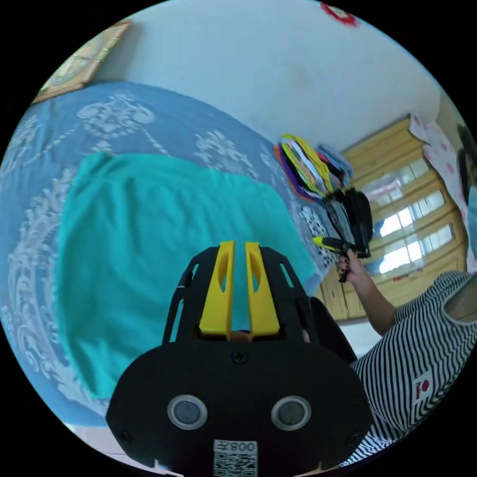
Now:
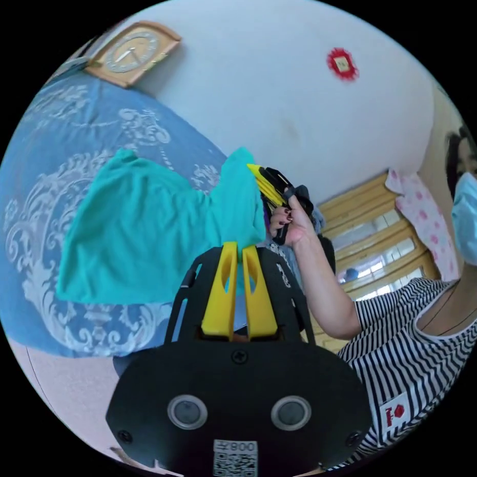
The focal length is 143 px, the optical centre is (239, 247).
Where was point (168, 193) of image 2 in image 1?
[169, 190]
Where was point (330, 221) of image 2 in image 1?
[359, 169]
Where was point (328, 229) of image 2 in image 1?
[357, 179]
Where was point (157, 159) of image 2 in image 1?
[142, 146]
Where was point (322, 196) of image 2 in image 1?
[347, 142]
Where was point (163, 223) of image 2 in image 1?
[175, 239]
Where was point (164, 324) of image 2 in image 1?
hidden
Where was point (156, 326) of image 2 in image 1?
hidden
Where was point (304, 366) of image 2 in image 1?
on the gripper
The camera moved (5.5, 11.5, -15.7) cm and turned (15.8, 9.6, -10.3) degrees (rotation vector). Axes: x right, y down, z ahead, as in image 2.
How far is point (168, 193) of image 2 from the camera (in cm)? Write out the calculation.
In image 1: (169, 190)
Lens distortion: too large to triangulate
Estimated depth: about 49.6 cm
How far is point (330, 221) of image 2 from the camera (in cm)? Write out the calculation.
In image 1: (359, 169)
Lens distortion: too large to triangulate
Estimated depth: about 227.6 cm
